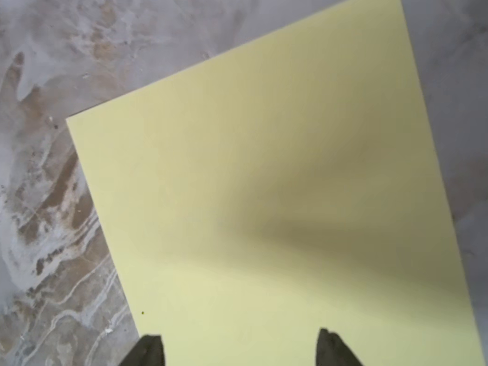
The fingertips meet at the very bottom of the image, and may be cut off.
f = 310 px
Describe the move, relative to the hand, that would put the fingertips at the paper at pixel (x=274, y=184).
Answer: Using the gripper's own axes, the move from the fingertips to the paper at pixel (x=274, y=184) is 12 mm right, 27 mm up and 48 mm forward.
